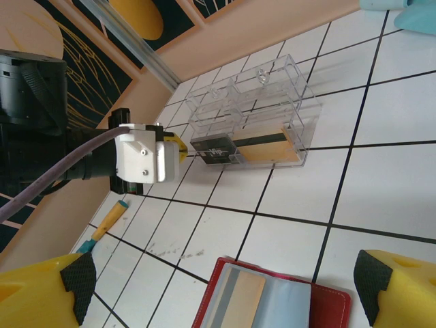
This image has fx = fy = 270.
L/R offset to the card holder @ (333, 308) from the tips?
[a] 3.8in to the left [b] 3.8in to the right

b

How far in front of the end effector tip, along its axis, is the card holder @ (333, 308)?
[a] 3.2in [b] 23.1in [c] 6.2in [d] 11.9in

a

